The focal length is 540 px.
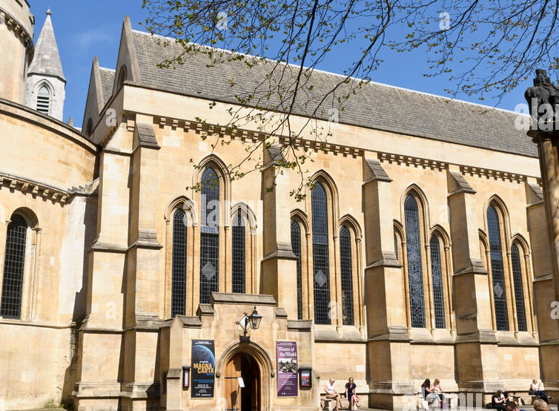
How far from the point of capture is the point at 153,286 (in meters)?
18.2

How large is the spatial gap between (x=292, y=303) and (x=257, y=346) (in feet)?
9.71

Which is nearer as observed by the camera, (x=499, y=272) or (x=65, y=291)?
(x=65, y=291)

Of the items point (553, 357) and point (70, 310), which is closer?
point (70, 310)

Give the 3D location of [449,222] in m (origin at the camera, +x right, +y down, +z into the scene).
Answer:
(8.23, 0.88, 27.34)

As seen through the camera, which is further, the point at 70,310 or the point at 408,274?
the point at 408,274

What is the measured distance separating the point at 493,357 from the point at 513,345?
2843 mm

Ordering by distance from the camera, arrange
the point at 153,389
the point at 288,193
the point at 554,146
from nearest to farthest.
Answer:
the point at 554,146, the point at 153,389, the point at 288,193

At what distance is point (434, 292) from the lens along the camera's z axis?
26390mm

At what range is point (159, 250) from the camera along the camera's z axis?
19016 mm

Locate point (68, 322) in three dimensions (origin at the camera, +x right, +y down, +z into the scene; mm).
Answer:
(-7936, 4380, 19237)

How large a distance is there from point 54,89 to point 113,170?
836 inches

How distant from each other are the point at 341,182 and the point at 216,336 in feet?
34.0

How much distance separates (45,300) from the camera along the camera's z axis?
18.8 m

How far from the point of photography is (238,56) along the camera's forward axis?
25.2ft

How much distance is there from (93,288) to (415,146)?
55.6ft

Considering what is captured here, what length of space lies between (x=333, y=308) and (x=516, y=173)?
13.5 meters

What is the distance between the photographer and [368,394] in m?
22.4

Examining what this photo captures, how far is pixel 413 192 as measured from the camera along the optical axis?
27.2m

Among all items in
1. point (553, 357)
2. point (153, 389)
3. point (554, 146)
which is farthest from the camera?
point (553, 357)

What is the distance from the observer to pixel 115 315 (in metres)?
18.3

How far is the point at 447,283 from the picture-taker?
87.3 ft

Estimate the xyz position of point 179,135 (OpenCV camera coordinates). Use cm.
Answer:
(-408, -282, 2176)
